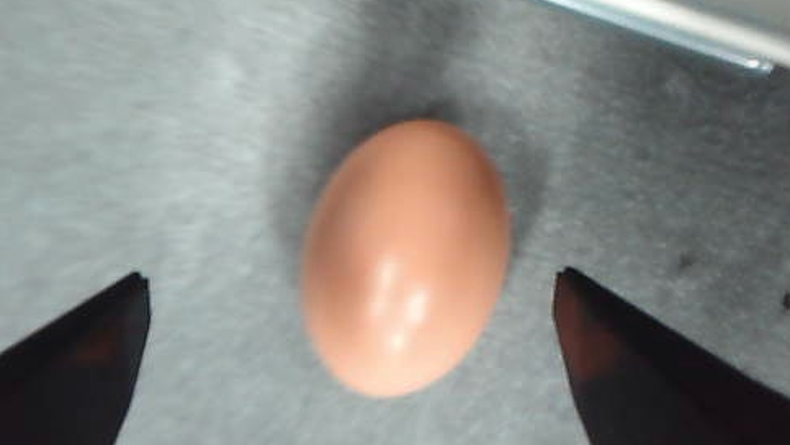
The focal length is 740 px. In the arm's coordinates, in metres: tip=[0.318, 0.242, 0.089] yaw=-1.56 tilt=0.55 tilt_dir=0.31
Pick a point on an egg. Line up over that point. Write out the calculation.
Egg: at (404, 256)
Going straight down, the gripper lands at: (377, 283)
Offset right in the image ≈ 0.005 m
Offset up in the image ≈ 0.005 m
Image right, in the arm's axes = (cos(yaw), sin(yaw)) = (cos(-1.56), sin(-1.56)) = (0.011, -1.000)
Image up, in the arm's axes = (-sin(yaw), cos(yaw)) = (1.000, 0.011)
Move = offset right · image right + offset up · image up = 0.005 · (0.011, -1.000) + 0.005 · (1.000, 0.011) = (0.005, -0.005) m
Goal = tip + move = (0.318, 0.242) + (0.005, -0.005) = (0.323, 0.237) m
Distance to move = √(0.005² + (-0.005)²) = 0.007 m
Lined up already (within 0.02 m)? 0.007 < 0.02, so yes
